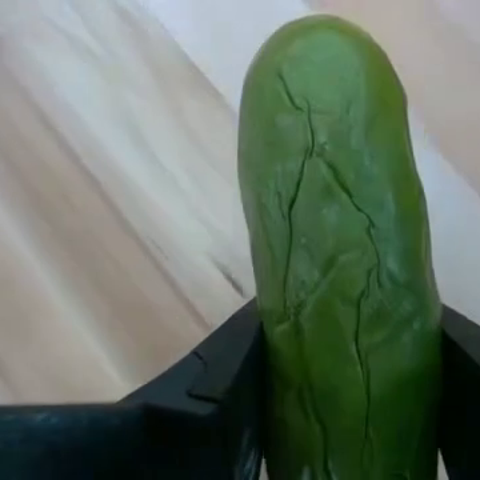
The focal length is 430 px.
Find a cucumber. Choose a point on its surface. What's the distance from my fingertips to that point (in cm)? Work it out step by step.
Where the fingertips would meet: pixel (343, 317), depth ~ 10.9 cm
Cucumber: pixel (335, 254), depth ~ 7.7 cm
Forward = object depth - fingertip depth = 7.7 - 10.9 = -3.2 cm
Right of the fingertips ~ -0.4 cm
Down from the fingertips ~ -1.7 cm
Straight-line distance = sqrt(forward**2 + right**2 + down**2) = sqrt((-3.2)**2 + (-0.4)**2 + (-1.7)**2) = 3.6 cm
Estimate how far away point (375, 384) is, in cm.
7.7
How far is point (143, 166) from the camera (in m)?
0.15
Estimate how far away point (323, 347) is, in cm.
7.8
